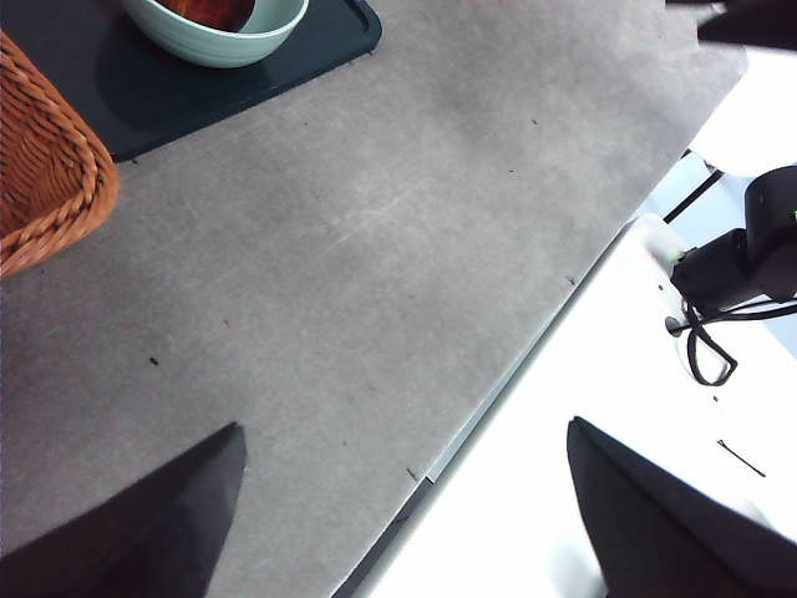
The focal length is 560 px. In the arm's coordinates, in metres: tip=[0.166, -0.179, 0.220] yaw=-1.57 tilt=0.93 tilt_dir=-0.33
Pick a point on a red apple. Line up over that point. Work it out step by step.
Red apple: pixel (233, 19)
Spot straight below the gripper: (252, 536)
Error right in the image ≈ -0.060 m
Error up in the image ≈ 0.295 m
Image right, in the arm's axes = (cos(yaw), sin(yaw)) = (cos(-1.57), sin(-1.57)) = (0.001, -1.000)
Image up, in the arm's axes = (-sin(yaw), cos(yaw)) = (1.000, 0.001)
Move = error right * image right + error up * image up = -0.060 * (0.001, -1.000) + 0.295 * (1.000, 0.001) = (0.295, 0.060) m
Goal = tip + move = (0.166, -0.179) + (0.295, 0.060) = (0.461, -0.119) m
Distance to move = sqrt(0.295^2 + 0.060^2) = 0.301 m
Already lined up (within 0.02 m)? 0.301 >= 0.02, so no
